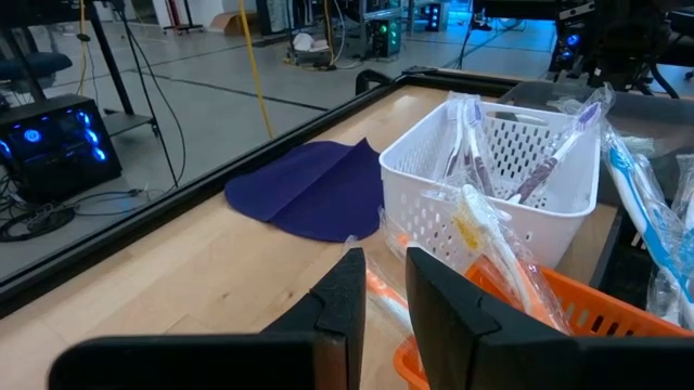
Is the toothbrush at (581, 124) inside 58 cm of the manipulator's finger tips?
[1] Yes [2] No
1
